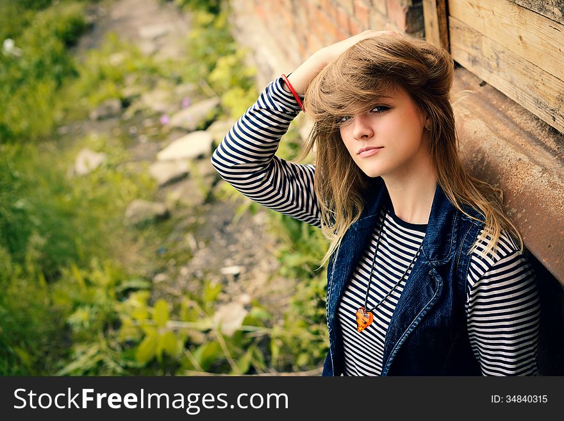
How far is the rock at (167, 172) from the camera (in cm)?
484.0
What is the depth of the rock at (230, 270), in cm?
374.6
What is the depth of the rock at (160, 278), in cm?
382.0
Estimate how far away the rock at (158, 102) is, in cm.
621.9
